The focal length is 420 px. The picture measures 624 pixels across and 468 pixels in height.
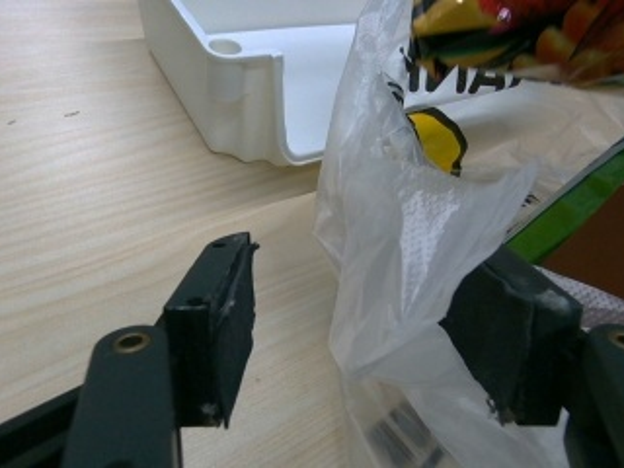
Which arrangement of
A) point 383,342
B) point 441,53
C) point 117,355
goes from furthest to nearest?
point 441,53 > point 383,342 > point 117,355

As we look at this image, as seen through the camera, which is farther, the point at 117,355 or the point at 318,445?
the point at 318,445

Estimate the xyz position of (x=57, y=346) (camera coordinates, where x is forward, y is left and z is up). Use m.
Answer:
(0.177, 0.106, -0.047)

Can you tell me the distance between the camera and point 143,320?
7.49 inches

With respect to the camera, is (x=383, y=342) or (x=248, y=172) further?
(x=248, y=172)

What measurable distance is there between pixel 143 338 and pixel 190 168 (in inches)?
8.00

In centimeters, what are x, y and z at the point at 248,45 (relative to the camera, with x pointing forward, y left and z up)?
(36.5, 5.5, 16.2)

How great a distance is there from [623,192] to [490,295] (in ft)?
0.263

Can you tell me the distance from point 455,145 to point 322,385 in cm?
17.9

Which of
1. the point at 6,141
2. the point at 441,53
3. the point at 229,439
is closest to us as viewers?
the point at 229,439

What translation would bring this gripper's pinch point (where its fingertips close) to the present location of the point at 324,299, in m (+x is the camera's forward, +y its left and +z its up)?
(0.101, 0.005, -0.025)

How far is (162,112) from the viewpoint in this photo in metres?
0.287

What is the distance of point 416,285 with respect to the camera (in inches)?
3.62

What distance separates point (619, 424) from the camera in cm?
5.3

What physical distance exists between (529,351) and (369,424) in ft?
0.402

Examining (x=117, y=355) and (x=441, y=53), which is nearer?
(x=117, y=355)

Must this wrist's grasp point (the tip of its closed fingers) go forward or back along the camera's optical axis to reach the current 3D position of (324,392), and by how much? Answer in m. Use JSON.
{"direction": "forward", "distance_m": 0.070}

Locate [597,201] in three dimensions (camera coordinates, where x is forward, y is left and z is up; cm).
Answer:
(16.0, -11.0, 1.2)

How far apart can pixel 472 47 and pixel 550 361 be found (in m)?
0.153

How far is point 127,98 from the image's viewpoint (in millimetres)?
290

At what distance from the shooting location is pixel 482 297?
0.082 metres

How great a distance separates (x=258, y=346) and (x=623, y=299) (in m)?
0.139

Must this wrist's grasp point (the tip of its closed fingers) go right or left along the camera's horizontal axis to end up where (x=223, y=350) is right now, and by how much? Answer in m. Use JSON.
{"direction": "left", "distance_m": 0.027}

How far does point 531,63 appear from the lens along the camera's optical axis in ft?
0.572

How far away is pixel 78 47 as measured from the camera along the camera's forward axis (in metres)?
0.320

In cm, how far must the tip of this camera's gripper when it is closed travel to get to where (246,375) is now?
9.6

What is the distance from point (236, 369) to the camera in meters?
0.084
